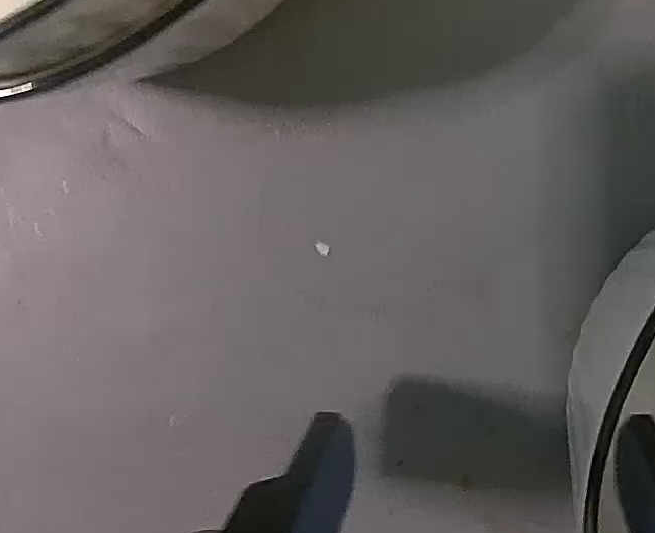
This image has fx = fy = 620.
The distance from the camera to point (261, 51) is 128 millimetres.
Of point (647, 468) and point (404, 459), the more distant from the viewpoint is point (404, 459).
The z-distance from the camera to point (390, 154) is 128 millimetres.
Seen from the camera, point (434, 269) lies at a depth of 130 millimetres.
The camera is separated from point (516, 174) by 125 millimetres.
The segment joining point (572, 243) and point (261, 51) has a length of 79 millimetres.
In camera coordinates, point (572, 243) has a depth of 126 millimetres.
